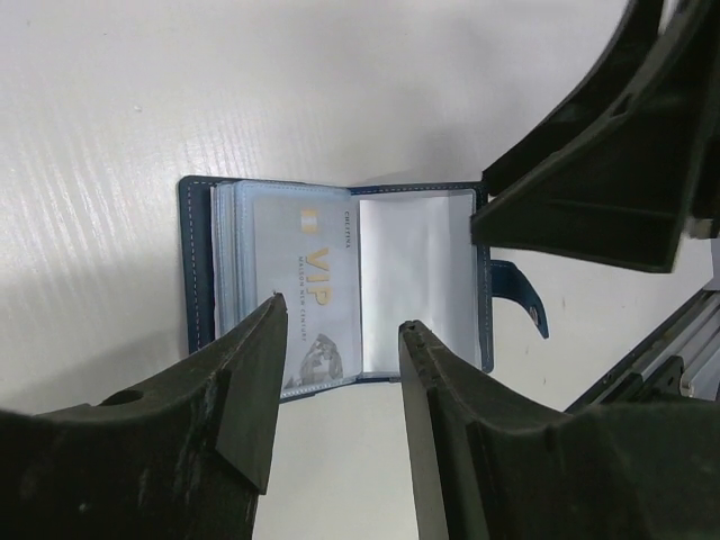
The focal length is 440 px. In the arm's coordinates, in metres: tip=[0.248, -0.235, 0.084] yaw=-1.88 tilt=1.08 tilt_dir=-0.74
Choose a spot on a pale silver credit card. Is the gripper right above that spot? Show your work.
Pale silver credit card: pixel (306, 236)
Spot straight below the gripper: (260, 322)
Error right in the image ≈ 0.016 m
Error up in the image ≈ 0.039 m
Image right, in the arm's axes = (cos(yaw), sin(yaw)) = (cos(-1.88), sin(-1.88)) = (-0.304, -0.953)
Image up, in the arm's axes = (-sin(yaw), cos(yaw)) = (0.953, -0.304)
Move = error right * image right + error up * image up = 0.016 * (-0.304, -0.953) + 0.039 * (0.953, -0.304) = (0.032, -0.027) m
Target = tip + move = (0.248, -0.235) + (0.032, -0.027) = (0.280, -0.262) m
Distance to move = sqrt(0.032^2 + (-0.027)^2) = 0.042 m
Lined up (within 0.02 m)? 0.042 >= 0.02, so no
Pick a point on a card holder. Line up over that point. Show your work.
Card holder: pixel (378, 203)
Spot straight below the gripper: (260, 322)
Error right in the image ≈ 0.057 m
Error up in the image ≈ 0.060 m
Image right, in the arm's axes = (cos(yaw), sin(yaw)) = (cos(-1.88), sin(-1.88)) = (-0.304, -0.953)
Image up, in the arm's axes = (-sin(yaw), cos(yaw)) = (0.953, -0.304)
Move = error right * image right + error up * image up = 0.057 * (-0.304, -0.953) + 0.060 * (0.953, -0.304) = (0.040, -0.073) m
Target = tip + move = (0.248, -0.235) + (0.040, -0.073) = (0.288, -0.308) m
Distance to move = sqrt(0.040^2 + (-0.073)^2) = 0.083 m
Lined up before the move (within 0.02 m)? 0.083 >= 0.02, so no
